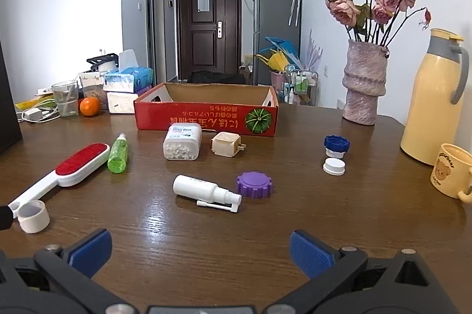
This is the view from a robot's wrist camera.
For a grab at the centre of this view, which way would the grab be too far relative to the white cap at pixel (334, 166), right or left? left
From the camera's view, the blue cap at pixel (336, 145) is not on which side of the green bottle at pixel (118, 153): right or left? left
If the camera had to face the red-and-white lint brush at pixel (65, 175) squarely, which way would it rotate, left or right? left
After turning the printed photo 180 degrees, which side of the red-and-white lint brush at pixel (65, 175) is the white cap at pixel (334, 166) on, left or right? left
